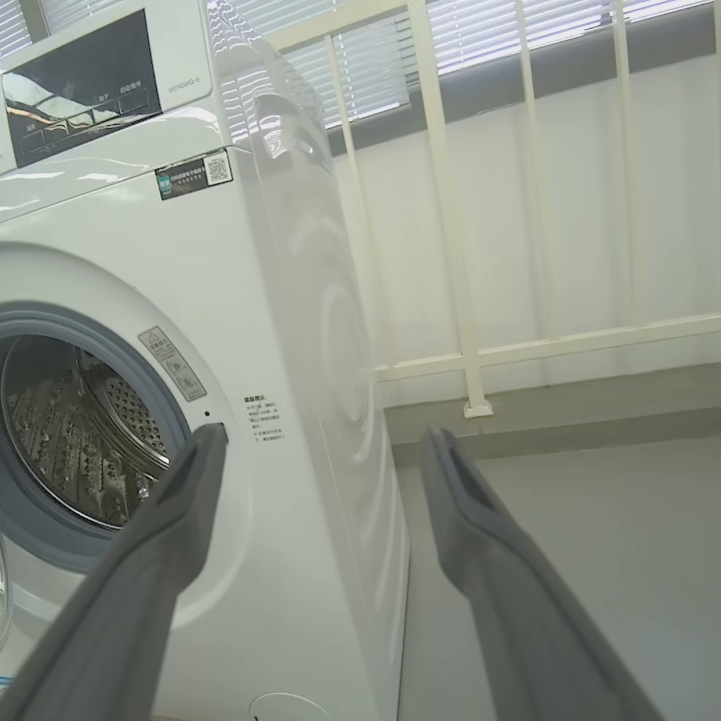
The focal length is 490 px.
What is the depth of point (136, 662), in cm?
6.3
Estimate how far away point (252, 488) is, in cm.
48.4
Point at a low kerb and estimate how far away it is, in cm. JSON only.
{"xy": [670, 391], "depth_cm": 118.0}
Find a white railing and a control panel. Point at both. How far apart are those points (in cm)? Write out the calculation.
White railing: pixel (448, 198), depth ≈ 116.7 cm
Control panel: pixel (79, 91), depth ≈ 40.1 cm
Difference across the image ≈ 57.0 cm
Depth difference = 116.7 − 40.1 = 76.6 cm
Total distance = √(difference across the image² + depth difference²) = √(57.0² + 76.6²) = 95.5 cm
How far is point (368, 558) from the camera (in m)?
0.607
